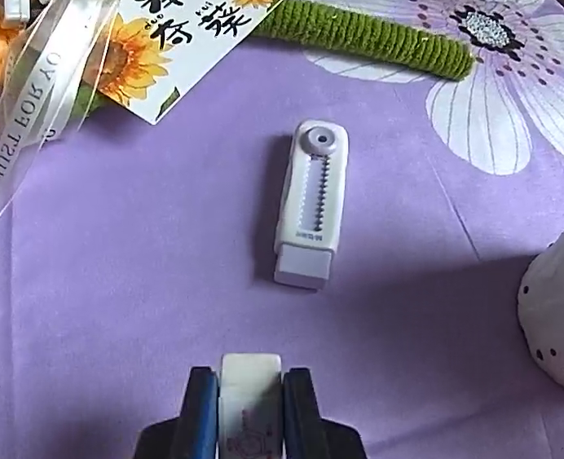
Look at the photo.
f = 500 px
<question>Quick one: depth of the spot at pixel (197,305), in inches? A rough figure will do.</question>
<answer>7 in</answer>
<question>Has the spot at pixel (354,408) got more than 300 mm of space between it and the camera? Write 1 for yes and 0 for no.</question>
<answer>0</answer>
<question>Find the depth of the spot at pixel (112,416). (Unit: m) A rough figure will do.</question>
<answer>0.16 m</answer>
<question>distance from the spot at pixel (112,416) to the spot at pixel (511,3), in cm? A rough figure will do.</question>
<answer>38 cm</answer>
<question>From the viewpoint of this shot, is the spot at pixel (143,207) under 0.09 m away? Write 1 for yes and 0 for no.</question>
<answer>0</answer>
